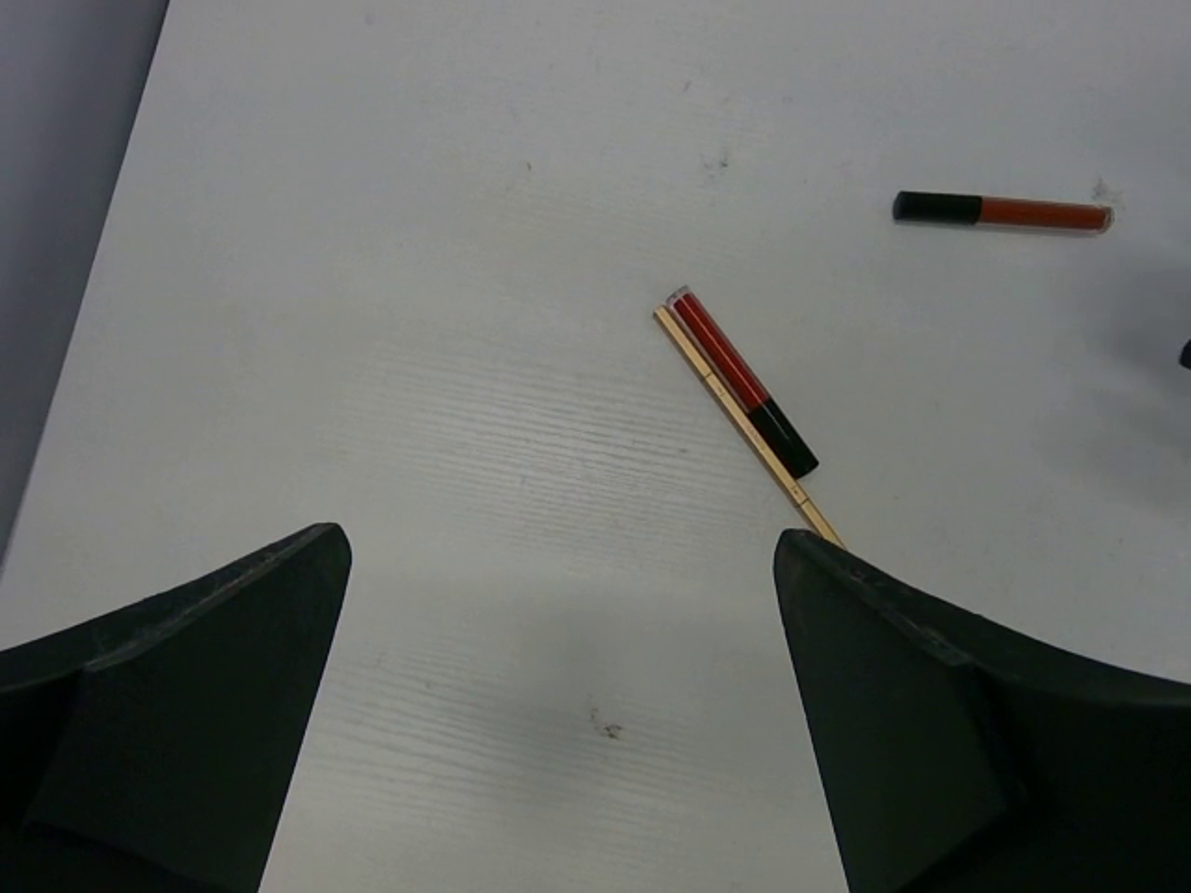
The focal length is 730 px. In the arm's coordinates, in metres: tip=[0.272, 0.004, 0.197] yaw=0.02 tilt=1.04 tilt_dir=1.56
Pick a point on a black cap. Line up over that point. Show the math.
Black cap: pixel (940, 209)
Going straight down, the gripper lands at: (559, 556)
Offset right in the image ≈ 0.180 m
Offset up in the image ≈ 0.163 m
Image right, in the arm's axes = (cos(yaw), sin(yaw)) = (cos(0.02), sin(0.02)) = (1.000, 0.020)
Image up, in the arm's axes = (-sin(yaw), cos(yaw)) = (-0.020, 1.000)
Move = offset right × image right + offset up × image up = 0.180 × (1.000, 0.020) + 0.163 × (-0.020, 1.000) = (0.177, 0.167) m
New position = tip + move = (0.272, 0.004) + (0.177, 0.167) = (0.449, 0.171) m
Length of the move = √(0.177² + 0.167²) = 0.243 m
Lined up before moving (within 0.02 m)? 0.243 ≥ 0.02, so no
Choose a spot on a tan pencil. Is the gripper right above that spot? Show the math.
Tan pencil: pixel (737, 417)
Going straight down, the gripper lands at: (559, 556)
Offset right in the image ≈ 0.081 m
Offset up in the image ≈ 0.063 m
Image right, in the arm's axes = (cos(yaw), sin(yaw)) = (cos(0.02), sin(0.02)) = (1.000, 0.020)
Image up, in the arm's axes = (-sin(yaw), cos(yaw)) = (-0.020, 1.000)
Move = offset right × image right + offset up × image up = 0.081 × (1.000, 0.020) + 0.063 × (-0.020, 1.000) = (0.080, 0.065) m
New position = tip + move = (0.272, 0.004) + (0.080, 0.065) = (0.352, 0.069) m
Length of the move = √(0.080² + 0.065²) = 0.103 m
Lined up (within 0.02 m)? 0.103 ≥ 0.02, so no
